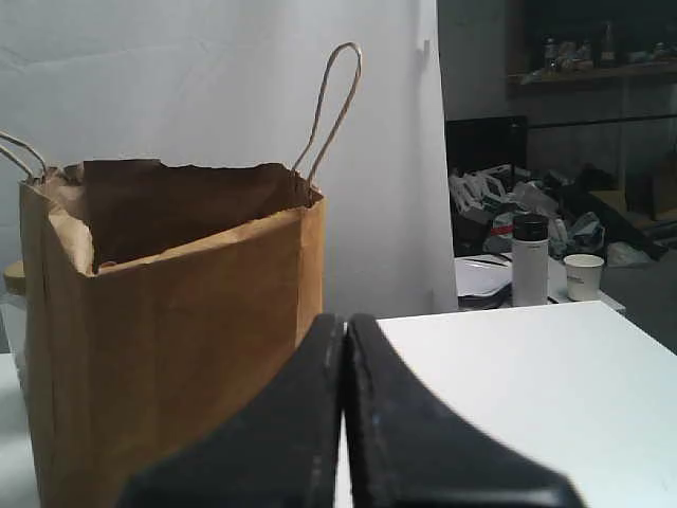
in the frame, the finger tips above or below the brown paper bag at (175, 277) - below
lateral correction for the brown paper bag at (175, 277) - left
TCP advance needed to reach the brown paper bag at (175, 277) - 0.124 m
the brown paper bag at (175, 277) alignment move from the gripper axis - left: 0.077 m and down: 0.032 m
